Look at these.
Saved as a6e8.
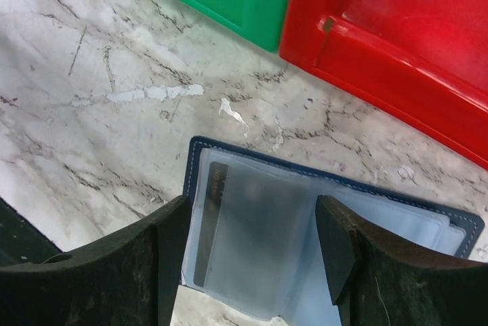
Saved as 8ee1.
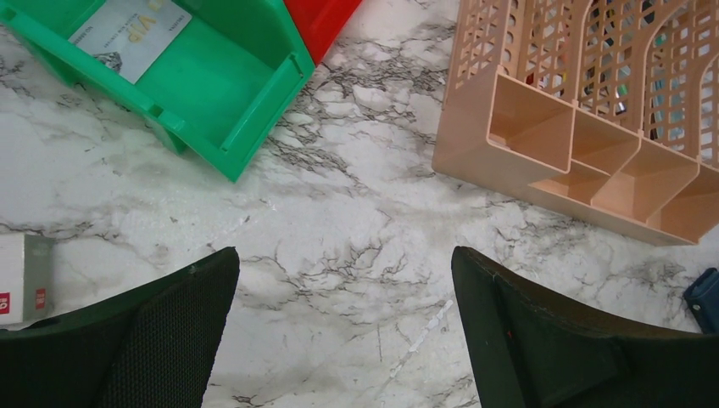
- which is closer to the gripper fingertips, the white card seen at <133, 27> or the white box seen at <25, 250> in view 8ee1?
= white box
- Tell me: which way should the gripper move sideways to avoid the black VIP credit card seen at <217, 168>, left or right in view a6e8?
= right
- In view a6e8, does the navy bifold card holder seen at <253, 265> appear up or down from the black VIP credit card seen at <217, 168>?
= down
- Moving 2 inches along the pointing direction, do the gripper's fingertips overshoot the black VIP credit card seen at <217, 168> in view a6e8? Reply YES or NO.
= YES.
